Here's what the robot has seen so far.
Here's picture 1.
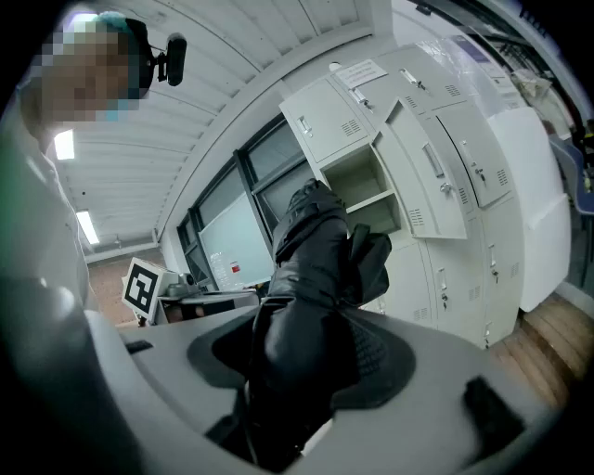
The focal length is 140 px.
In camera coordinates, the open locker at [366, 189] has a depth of 0.87 m.
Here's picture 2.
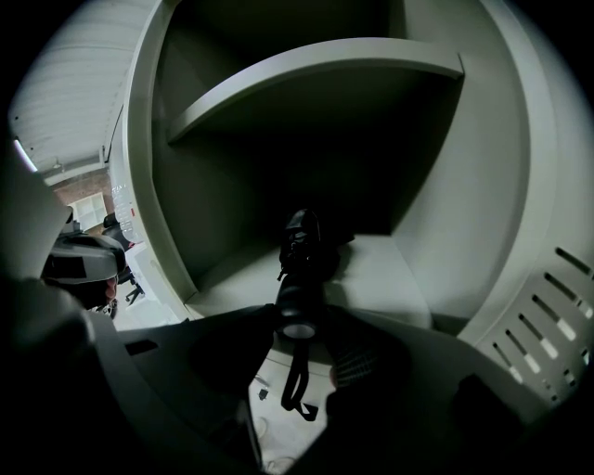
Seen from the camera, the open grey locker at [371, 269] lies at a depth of 0.17 m.
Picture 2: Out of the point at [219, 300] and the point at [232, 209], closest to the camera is the point at [219, 300].
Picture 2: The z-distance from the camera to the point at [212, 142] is 0.18 m.
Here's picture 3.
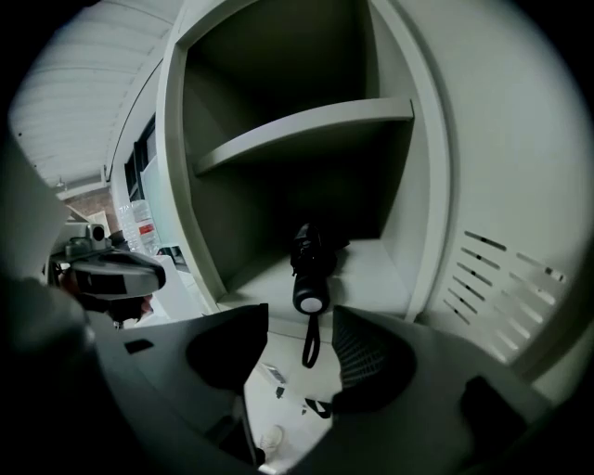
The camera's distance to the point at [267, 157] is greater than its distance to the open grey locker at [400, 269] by 0.06 m.
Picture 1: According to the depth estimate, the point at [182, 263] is 2.81 m from the camera.
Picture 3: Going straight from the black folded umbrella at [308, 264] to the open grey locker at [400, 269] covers 0.13 m.
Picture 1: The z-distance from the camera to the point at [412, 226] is 0.46 m.
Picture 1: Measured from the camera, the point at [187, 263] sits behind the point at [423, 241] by 2.49 m.
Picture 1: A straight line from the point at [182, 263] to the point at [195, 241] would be 0.88 m long.
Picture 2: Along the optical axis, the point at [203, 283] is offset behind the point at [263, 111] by 0.04 m.
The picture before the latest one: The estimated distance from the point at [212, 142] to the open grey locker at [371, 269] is 0.30 m.
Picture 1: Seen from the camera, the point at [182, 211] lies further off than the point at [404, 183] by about 2.18 m.
